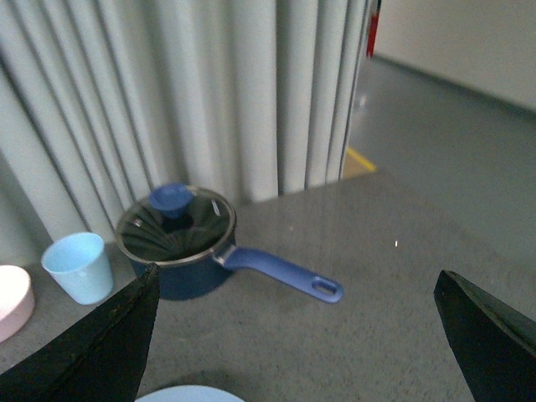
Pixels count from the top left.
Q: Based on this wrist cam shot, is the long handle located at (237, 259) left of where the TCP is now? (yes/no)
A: Yes
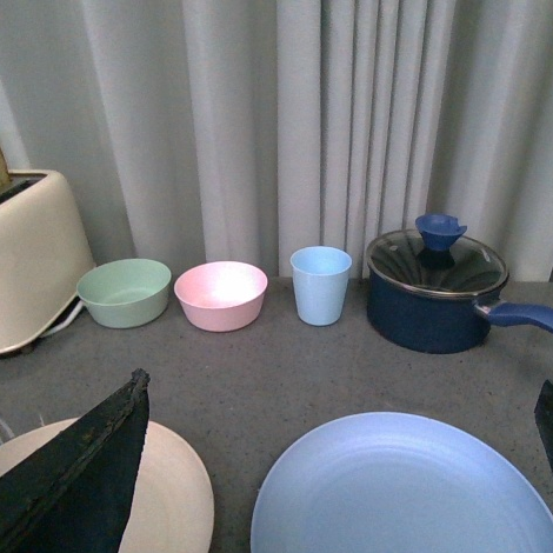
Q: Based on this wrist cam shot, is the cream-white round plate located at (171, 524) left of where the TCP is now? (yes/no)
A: Yes
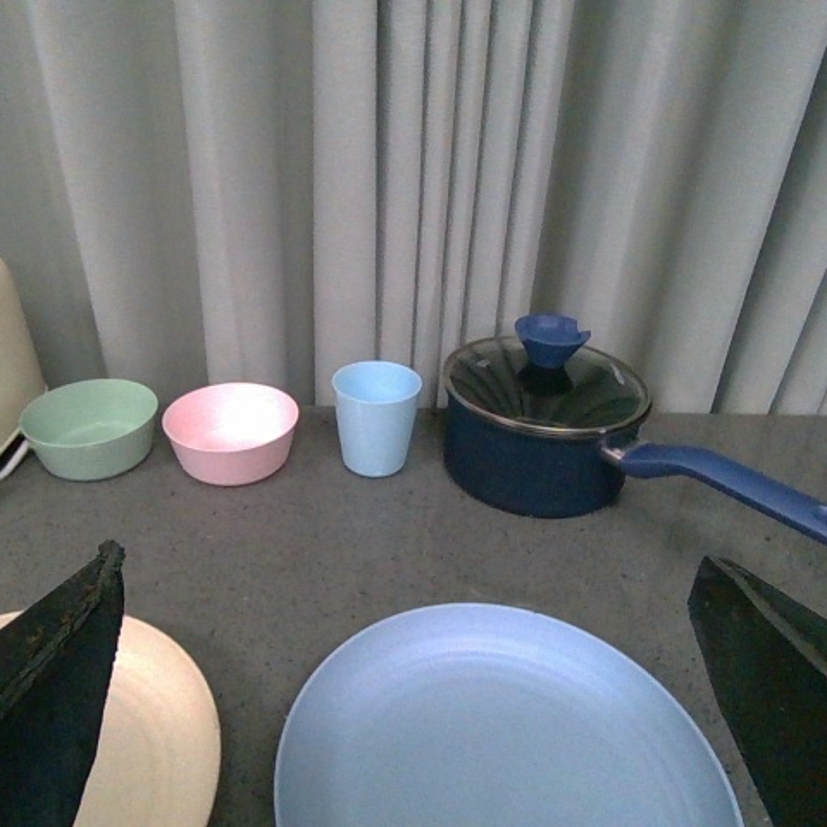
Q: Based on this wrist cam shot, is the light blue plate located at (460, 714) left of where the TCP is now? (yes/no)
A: No
